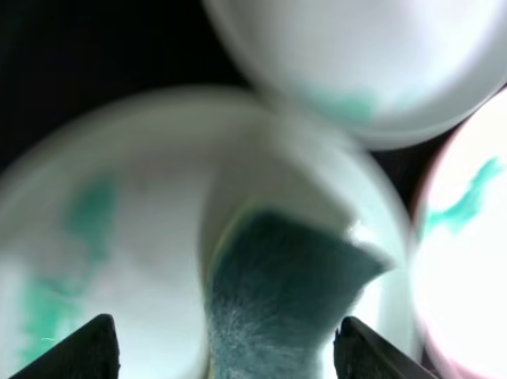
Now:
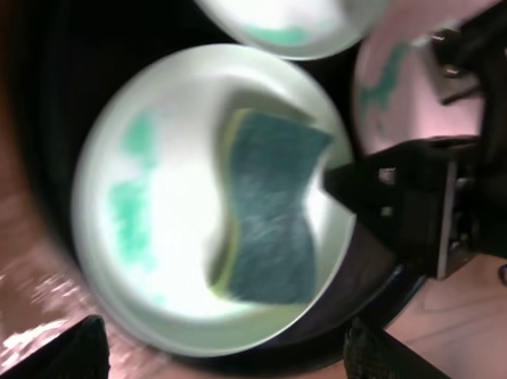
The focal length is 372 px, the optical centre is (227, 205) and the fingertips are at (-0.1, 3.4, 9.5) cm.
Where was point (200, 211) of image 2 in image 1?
[169, 343]
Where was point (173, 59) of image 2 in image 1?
[165, 107]
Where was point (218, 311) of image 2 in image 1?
out of view
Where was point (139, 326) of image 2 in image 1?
out of view
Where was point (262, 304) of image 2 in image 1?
out of view
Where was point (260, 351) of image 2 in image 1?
out of view
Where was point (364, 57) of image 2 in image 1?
[441, 161]
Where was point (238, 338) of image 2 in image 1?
out of view
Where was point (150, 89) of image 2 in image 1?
[120, 144]
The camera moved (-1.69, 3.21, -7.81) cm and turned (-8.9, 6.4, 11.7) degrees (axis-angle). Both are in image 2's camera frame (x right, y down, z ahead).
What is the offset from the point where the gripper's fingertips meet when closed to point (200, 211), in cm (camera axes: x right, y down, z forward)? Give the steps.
Same point in image 1: (169, 343)
Lens distortion: small
With the camera's turn undone = (169, 343) rotated by (8.9, -6.4, -11.7) degrees = (152, 295)
Shift in y = 295 − 211 = 84 px
Pixels from centre = 295 − 205 = 90 px
Depth = (focal length × move down − pixels from centre × move ahead) / shift = (372 × 3.21 − 90 × (-7.81)) / 84 = (1194.12 − (-702.9)) / 84 = 1897.02 / 84 = 22.6 cm
Right of the camera = (x − centre x) × depth / focal length = (200 − 227) × 22.6 / 372 = -1.6 cm
Down from the camera = (y − centre y) × depth / focal length = (211 − 205) × 22.6 / 372 = 0.4 cm
From the fingertips = (right, down, depth) − fingertips = (-1.6, 0.4, 22.6) − (-0.1, 3.4, 9.5) = (-1.5, -3.0, 13.1) cm
Between the fingers? no
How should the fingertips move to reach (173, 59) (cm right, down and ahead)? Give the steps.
Same point in image 1: (165, 107)
Lens distortion: small
With the camera's turn undone = (165, 107) rotated by (8.9, -6.4, -11.7) degrees = (90, 59)
Shift in x = 90 − 173 = -83 px
Pixels from centre = 90 − 227 = -137 px
Depth = (focal length × move right − pixels from centre × move ahead) / shift = (372 × (-1.69) − (-137) × (-7.81)) / (-83) = (-628.68 − 1069.97) / (-83) = -1698.65 / (-83) = 20.5 cm
Right of the camera = (x − centre x) × depth / focal length = (173 − 227) × 20.5 / 372 = -3.0 cm
Down from the camera = (y − centre y) × depth / focal length = (59 − 205) × 20.5 / 372 = -8.0 cm
From the fingertips = (right, down, depth) − fingertips = (-3.0, -8.0, 20.5) − (-0.1, 3.4, 9.5) = (-2.9, -11.4, 11.0) cm
Between the fingers? no
